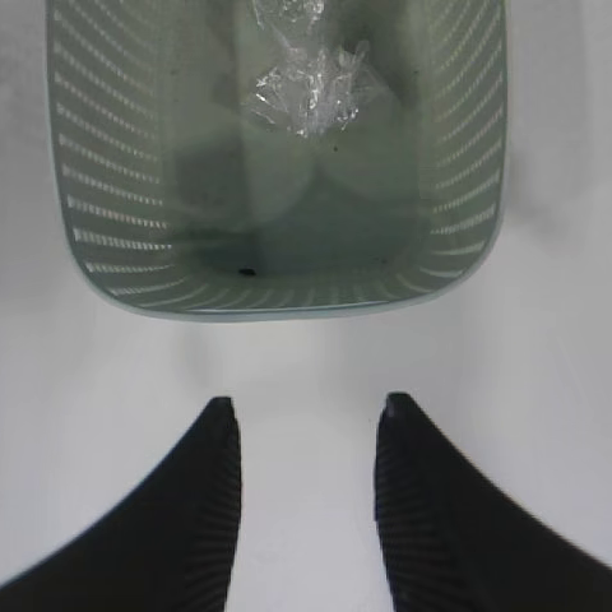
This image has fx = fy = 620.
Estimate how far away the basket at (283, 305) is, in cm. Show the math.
Physical span ~ 15.2 cm
Edge pixels: (54, 160), (505, 160)
Apparent span = 505 - 54 = 451 px
Distance = focal length * physical span / apparent span = 620 * 15.2 / 451 = 20.9 cm
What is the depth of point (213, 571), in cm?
9.2
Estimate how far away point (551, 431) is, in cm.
28.2
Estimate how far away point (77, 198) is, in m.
0.222
